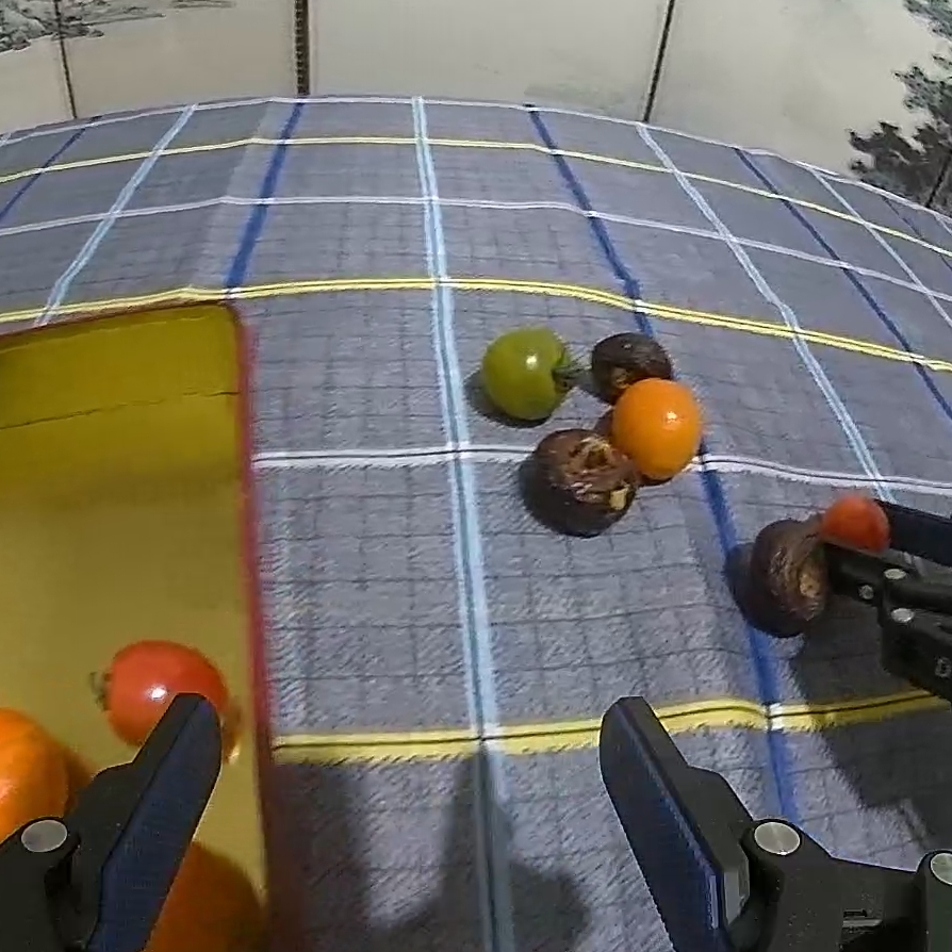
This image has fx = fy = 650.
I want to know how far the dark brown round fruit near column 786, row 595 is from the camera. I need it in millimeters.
It's 193 millimeters away.
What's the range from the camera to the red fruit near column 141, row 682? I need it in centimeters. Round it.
Approximately 16 centimeters.
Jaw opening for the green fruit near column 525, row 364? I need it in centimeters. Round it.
roughly 3 centimeters
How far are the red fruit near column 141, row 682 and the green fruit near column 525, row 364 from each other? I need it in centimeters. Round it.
~17 centimeters
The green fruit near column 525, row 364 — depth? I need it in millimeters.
The green fruit near column 525, row 364 sits about 237 millimeters away.
